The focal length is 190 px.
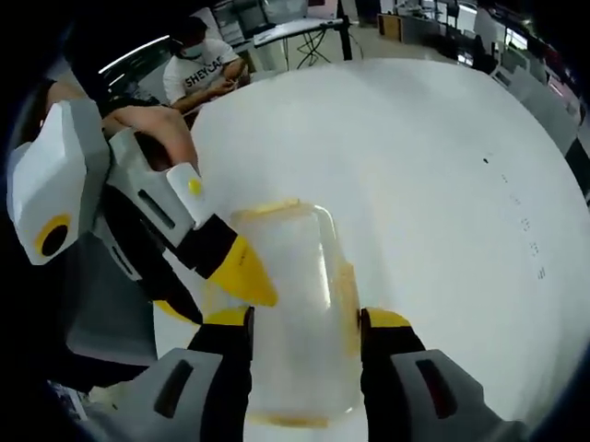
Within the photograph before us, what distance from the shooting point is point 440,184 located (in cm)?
21.2

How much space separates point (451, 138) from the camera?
23.9 cm

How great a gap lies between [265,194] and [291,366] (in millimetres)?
218

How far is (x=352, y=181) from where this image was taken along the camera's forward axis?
24.3cm

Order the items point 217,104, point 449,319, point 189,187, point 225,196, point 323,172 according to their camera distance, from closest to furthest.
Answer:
1. point 189,187
2. point 449,319
3. point 323,172
4. point 225,196
5. point 217,104

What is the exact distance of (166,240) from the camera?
0.261 feet

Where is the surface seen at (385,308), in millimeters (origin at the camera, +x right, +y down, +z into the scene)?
(84, 84, 172)

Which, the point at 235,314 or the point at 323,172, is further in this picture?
the point at 323,172

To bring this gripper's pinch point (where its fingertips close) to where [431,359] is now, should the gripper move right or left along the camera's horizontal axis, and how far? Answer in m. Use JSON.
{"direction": "right", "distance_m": 0.037}

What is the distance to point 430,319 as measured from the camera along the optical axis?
0.152 metres

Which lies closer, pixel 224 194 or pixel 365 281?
pixel 365 281

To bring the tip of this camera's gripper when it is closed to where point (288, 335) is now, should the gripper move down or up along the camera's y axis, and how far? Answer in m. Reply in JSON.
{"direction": "down", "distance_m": 0.061}

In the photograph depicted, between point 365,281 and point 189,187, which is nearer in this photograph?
point 189,187

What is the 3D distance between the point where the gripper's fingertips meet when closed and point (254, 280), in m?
0.051

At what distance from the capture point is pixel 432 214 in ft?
0.653

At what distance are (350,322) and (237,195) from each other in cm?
22.7

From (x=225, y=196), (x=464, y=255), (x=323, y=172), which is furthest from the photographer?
(x=225, y=196)

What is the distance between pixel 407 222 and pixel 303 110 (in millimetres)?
289

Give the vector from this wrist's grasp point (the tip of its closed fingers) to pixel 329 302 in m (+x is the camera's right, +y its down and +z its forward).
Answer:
(0.017, 0.025, 0.061)

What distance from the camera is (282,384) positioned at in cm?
15.7

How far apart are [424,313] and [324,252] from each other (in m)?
0.130

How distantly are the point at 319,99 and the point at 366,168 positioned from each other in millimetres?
218

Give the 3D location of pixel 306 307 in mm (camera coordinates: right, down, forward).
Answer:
(5, 86, 191)

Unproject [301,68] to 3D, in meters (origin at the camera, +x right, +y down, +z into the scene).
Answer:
(0.000, -0.486, 0.468)

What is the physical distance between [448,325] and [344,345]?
0.380 feet

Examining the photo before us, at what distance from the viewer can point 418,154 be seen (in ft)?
0.786

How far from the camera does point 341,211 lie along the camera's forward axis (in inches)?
9.00
